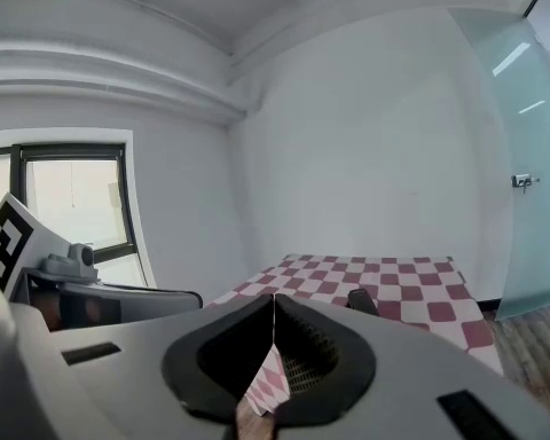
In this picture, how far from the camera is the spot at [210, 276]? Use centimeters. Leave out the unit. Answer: 154.1
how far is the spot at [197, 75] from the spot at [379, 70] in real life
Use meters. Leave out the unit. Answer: 1.403
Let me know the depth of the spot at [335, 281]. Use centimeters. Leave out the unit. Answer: 62.4
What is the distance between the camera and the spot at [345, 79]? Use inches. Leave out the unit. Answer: 42.0
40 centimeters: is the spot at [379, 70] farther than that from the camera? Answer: yes
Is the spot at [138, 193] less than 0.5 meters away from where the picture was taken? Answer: no
